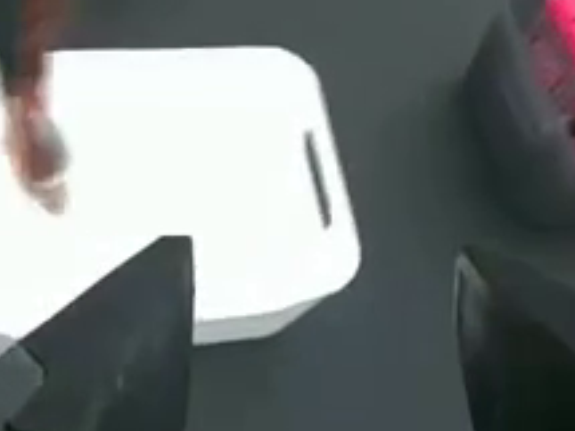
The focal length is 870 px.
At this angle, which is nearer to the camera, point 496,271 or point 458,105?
point 496,271

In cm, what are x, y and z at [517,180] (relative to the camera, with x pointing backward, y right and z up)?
(-54.2, 14.1, 2.3)

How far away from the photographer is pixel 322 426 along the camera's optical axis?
1.521ft

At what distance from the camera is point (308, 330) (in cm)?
48.5

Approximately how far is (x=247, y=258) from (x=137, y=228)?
55 millimetres

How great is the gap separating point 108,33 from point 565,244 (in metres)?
0.316

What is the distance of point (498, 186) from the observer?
22.10 inches

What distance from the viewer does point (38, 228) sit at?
16.50 inches

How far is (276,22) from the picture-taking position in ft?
1.875

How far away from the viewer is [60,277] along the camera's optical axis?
417 mm

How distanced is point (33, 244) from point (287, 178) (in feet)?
0.420

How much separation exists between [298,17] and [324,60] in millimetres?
37

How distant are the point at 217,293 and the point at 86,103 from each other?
0.372 feet

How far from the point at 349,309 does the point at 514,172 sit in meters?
0.140

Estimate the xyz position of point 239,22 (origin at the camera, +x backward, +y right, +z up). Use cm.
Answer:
(-56.3, -3.2, 12.8)

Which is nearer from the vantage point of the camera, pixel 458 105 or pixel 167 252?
pixel 167 252

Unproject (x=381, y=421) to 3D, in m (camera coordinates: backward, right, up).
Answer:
(-0.474, 0.049, -0.107)

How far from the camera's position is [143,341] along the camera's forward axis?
76 mm

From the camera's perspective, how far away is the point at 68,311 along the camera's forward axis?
82 mm

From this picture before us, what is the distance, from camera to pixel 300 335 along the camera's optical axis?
482mm
